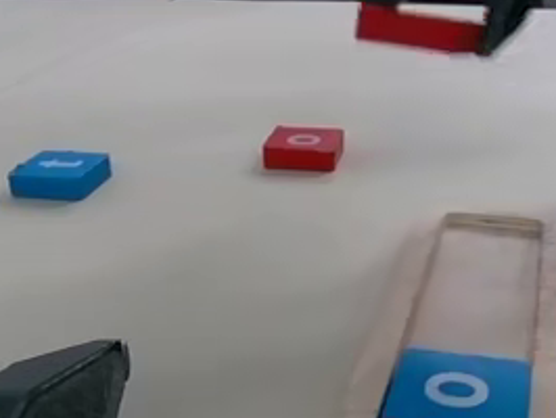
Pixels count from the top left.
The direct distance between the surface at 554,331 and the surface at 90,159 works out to 8 inches.
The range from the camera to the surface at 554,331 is 8 inches.
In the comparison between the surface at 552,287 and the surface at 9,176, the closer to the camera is the surface at 552,287.
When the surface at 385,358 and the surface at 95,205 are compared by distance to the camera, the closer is the surface at 385,358.
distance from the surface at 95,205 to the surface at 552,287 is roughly 7 inches
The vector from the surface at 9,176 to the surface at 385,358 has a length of 8 inches.
